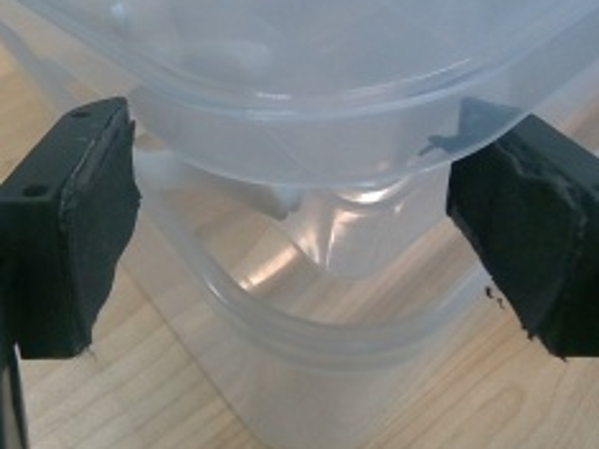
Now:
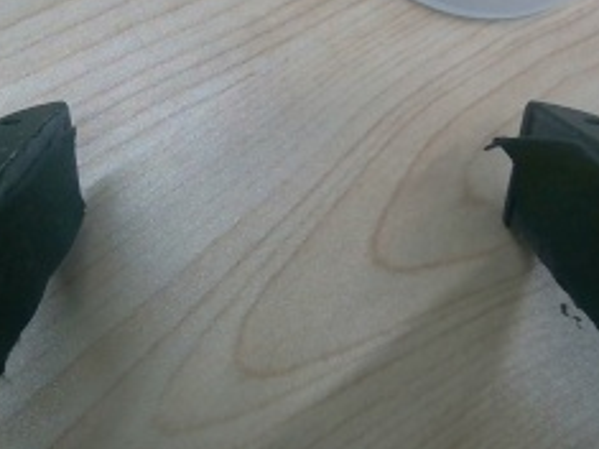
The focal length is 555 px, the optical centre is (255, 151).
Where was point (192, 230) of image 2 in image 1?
out of view
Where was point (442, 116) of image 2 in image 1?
out of view
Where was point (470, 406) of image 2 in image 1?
out of view
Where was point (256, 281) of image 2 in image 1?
out of view
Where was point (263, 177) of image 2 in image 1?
out of view
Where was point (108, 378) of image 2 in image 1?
out of view
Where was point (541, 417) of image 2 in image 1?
out of view
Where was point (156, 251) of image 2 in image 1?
out of view
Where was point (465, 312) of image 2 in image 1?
out of view
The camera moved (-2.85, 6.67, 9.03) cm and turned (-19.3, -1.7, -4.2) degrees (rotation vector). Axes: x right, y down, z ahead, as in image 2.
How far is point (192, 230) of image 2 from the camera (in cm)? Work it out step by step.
Match in image 1: out of view, so can't triangulate
Depth by eye ≈ 10.3 cm
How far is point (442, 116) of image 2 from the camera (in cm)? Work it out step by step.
Match in image 1: out of view, so can't triangulate
Depth by eye ≈ 11.2 cm
